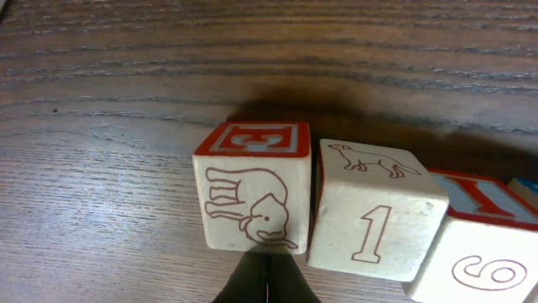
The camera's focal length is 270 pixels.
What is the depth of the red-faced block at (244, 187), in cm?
6.8
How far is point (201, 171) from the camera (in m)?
0.07
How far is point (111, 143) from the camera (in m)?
0.11
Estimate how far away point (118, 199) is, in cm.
11.8
